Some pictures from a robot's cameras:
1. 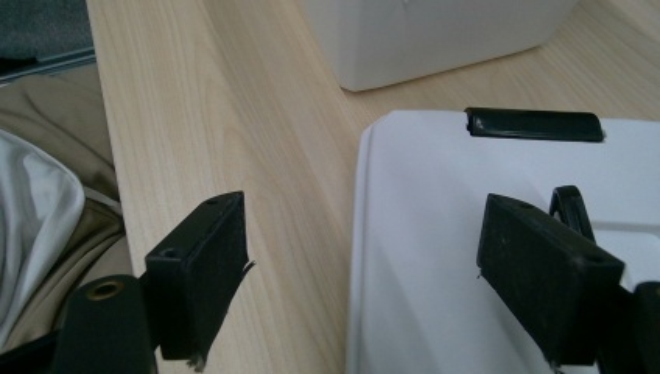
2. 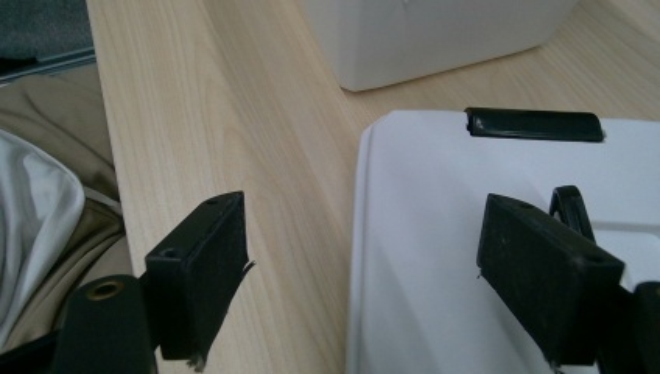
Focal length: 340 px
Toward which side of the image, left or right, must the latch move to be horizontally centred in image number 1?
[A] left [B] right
[A]
